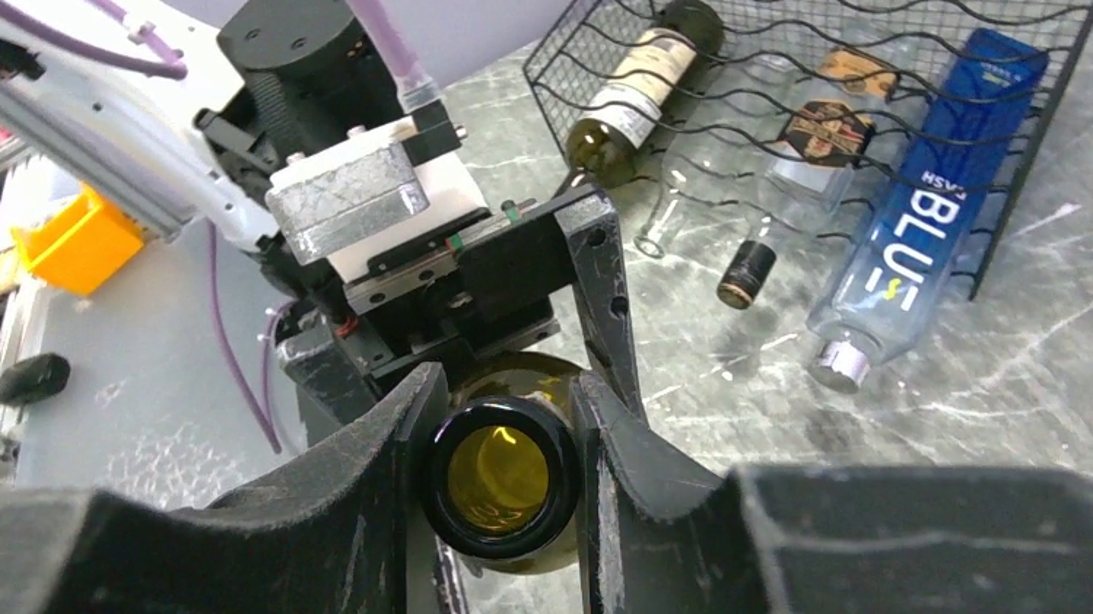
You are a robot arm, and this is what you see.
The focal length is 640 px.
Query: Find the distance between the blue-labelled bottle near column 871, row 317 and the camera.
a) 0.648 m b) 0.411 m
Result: b
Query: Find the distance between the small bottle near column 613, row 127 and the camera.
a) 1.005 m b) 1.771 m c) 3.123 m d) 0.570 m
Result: d
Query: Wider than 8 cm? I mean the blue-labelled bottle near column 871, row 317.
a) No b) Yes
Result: a
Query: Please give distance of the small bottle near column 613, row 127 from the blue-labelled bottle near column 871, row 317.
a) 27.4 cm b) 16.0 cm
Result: a
